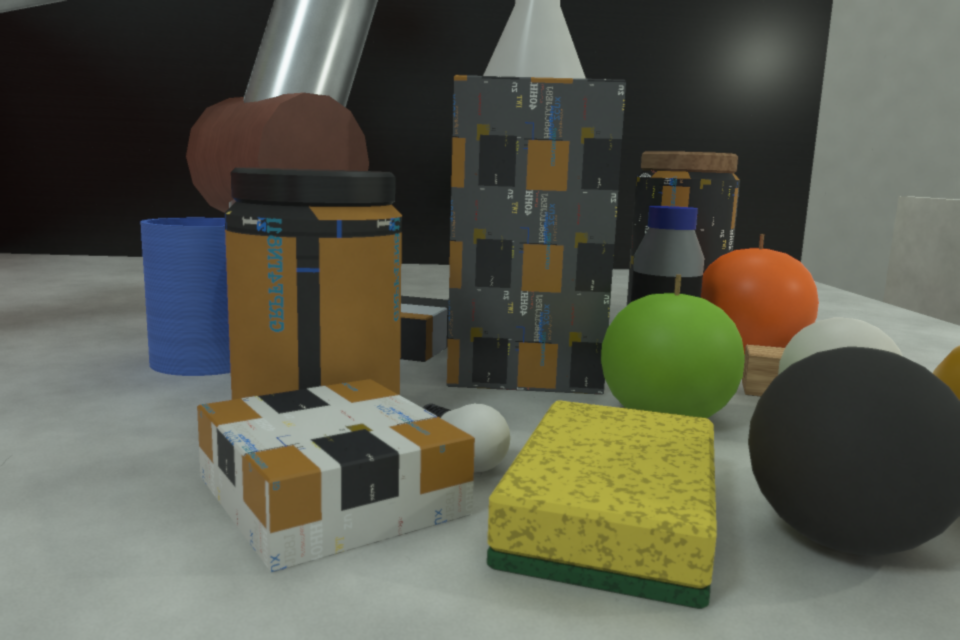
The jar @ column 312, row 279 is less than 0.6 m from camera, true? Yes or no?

Yes.

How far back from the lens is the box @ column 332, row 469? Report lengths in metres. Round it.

0.23 m.

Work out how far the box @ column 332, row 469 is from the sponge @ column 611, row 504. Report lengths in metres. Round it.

0.09 m.

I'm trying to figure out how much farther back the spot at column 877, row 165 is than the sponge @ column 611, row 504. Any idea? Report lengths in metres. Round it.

3.35 m.

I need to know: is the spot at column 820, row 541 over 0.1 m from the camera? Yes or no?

Yes.

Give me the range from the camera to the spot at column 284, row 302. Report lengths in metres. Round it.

0.31 m.

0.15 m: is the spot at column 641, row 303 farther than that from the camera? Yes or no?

Yes.

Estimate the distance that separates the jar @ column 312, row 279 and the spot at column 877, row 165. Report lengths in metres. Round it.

3.90 m.

